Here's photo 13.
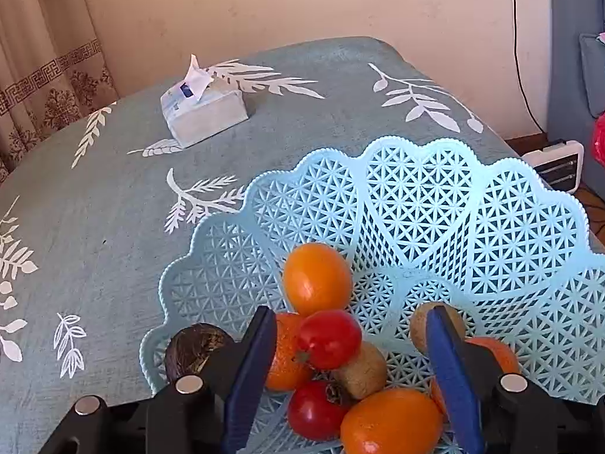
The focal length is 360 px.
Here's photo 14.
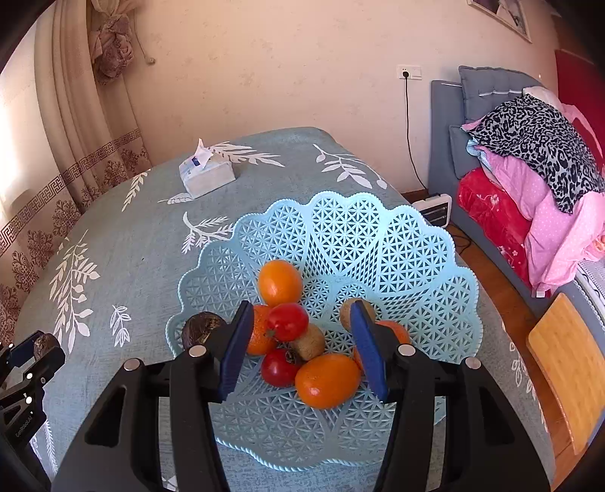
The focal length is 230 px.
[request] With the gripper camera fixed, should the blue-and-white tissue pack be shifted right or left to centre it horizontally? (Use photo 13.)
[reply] right
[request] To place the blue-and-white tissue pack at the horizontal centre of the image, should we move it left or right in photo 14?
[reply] right
